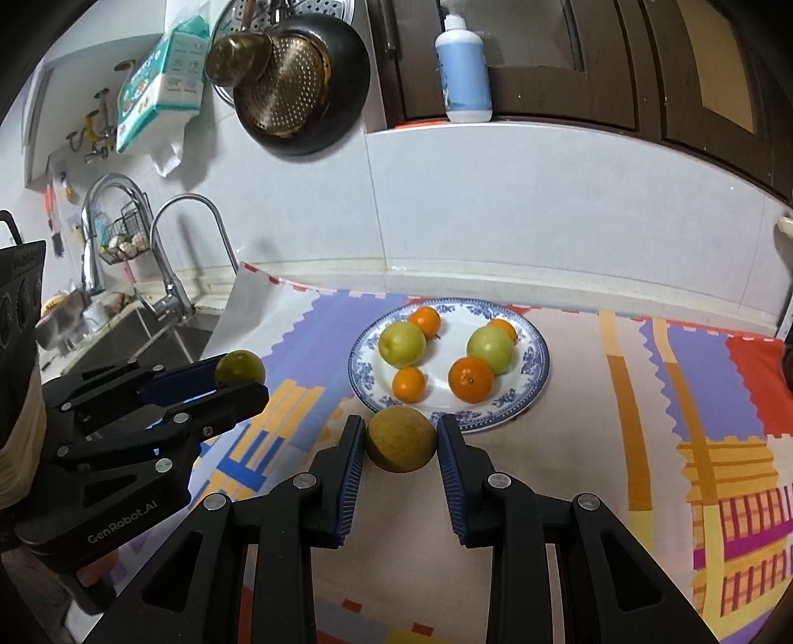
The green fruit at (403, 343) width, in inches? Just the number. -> 1.9
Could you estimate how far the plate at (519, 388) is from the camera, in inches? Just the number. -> 10.8
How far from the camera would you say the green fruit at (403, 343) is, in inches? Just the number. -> 12.1
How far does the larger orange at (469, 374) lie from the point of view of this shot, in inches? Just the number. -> 10.4
